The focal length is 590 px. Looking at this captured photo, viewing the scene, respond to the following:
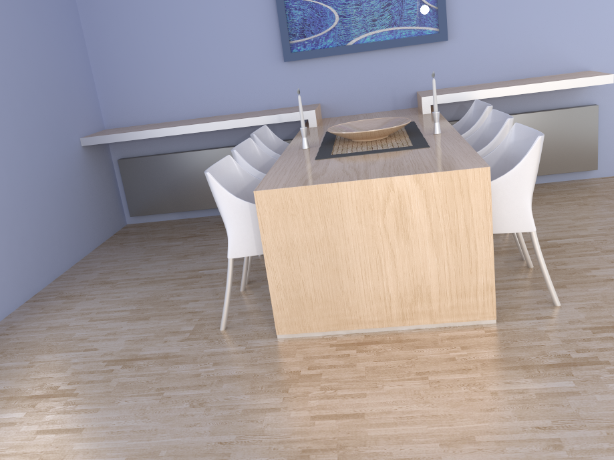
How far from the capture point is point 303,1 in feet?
14.6

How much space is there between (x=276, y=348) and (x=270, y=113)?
2259 mm

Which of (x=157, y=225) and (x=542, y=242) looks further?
(x=157, y=225)

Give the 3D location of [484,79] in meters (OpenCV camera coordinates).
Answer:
(1.36, -1.16, 4.55)

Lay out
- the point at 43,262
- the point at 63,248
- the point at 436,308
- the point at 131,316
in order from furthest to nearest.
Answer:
the point at 63,248 → the point at 43,262 → the point at 131,316 → the point at 436,308

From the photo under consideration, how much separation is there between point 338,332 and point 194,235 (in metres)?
2.19

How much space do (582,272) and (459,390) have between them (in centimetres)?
126

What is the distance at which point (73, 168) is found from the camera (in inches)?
174

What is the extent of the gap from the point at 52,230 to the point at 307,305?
2229mm

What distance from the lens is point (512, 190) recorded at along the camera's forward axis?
2615 mm

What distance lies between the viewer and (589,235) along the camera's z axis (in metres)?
3.53

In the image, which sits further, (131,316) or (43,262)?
(43,262)

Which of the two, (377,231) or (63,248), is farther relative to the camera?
(63,248)

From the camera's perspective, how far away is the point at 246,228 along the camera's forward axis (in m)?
2.80

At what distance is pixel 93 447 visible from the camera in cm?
216

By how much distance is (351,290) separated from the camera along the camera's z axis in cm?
267

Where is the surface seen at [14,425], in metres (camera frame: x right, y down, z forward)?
(-1.17, 0.78, 2.37)

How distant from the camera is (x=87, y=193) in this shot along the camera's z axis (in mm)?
4583

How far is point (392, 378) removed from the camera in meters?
2.33

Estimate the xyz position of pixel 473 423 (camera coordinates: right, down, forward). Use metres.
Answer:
(0.56, 0.66, 2.01)

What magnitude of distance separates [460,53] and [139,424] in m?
3.56

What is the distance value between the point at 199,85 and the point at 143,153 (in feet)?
2.49

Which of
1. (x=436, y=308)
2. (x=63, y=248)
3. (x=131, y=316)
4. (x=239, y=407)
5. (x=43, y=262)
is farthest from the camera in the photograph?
(x=63, y=248)
